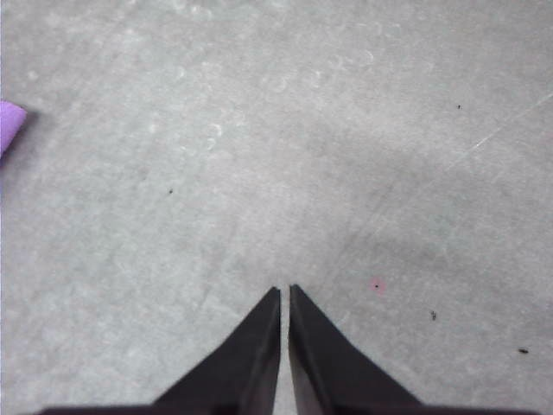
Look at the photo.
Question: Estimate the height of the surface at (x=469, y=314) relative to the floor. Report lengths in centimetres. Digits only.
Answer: 0.0

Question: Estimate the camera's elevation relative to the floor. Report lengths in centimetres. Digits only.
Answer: 25.6

